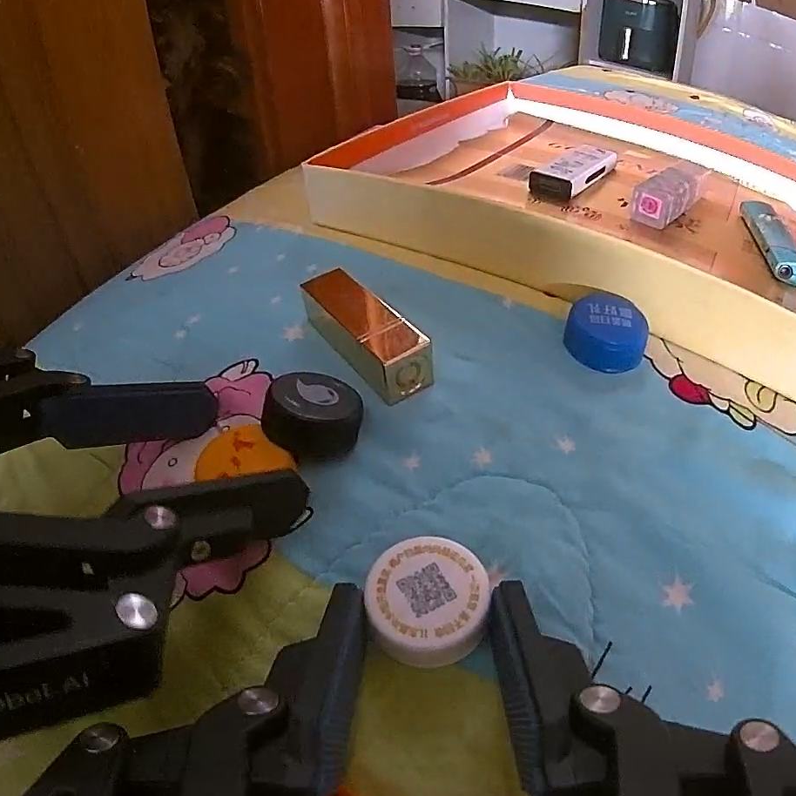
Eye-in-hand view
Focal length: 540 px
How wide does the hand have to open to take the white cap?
0.028 meters
